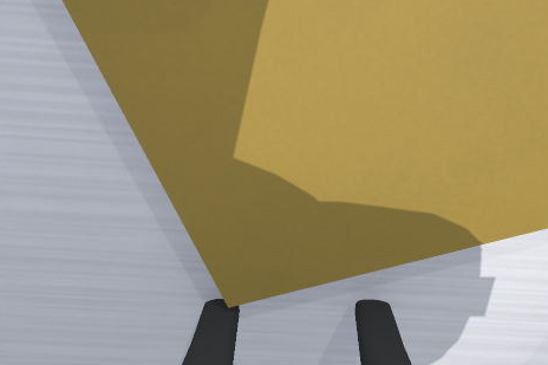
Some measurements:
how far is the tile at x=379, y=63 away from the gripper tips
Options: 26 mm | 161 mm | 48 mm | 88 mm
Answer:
48 mm
